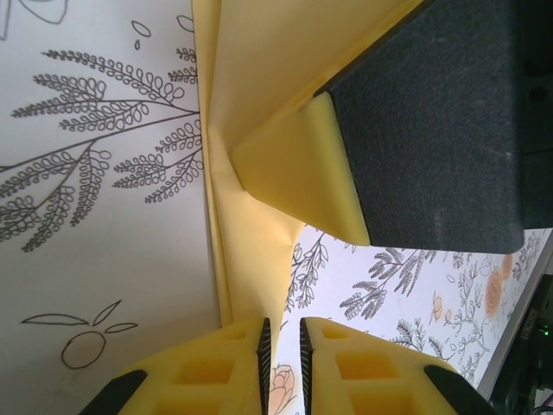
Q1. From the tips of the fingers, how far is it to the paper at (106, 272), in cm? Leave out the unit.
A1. 4.9

